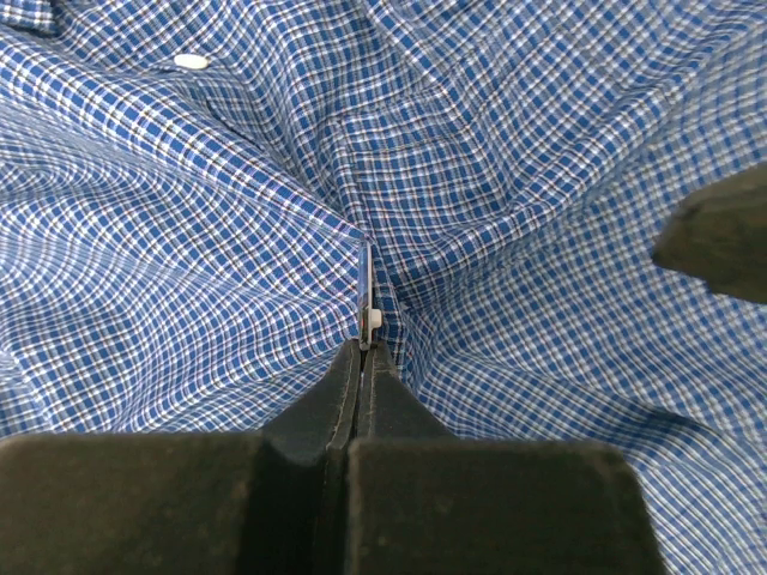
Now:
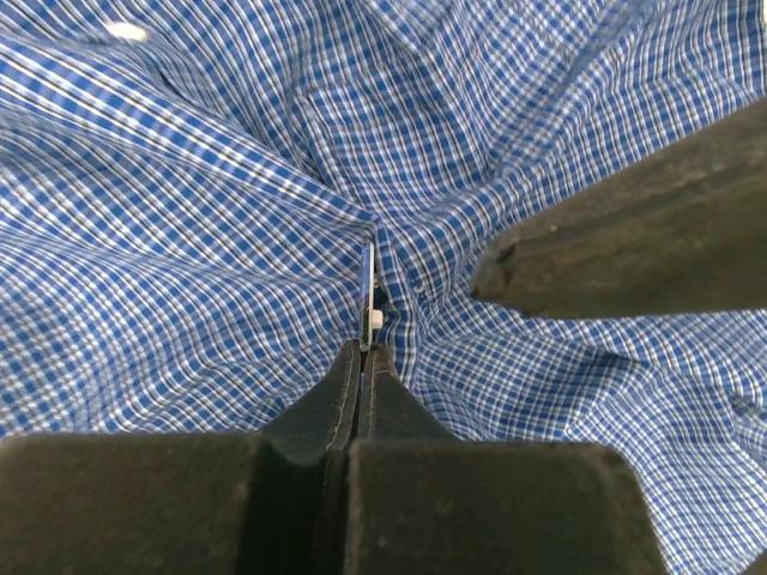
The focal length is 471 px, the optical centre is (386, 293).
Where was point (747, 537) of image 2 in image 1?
out of view
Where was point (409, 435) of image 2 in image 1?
on the gripper
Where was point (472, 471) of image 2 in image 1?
on the gripper
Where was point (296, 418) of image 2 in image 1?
on the gripper
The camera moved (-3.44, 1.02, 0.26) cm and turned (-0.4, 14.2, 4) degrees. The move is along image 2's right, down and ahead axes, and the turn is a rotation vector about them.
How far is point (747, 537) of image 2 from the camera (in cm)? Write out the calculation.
In image 1: out of view, so can't triangulate
Estimated depth ≈ 27.1 cm
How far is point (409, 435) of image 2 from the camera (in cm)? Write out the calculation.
In image 1: it moves with the camera, so can't triangulate
Estimated depth ≈ 7.8 cm
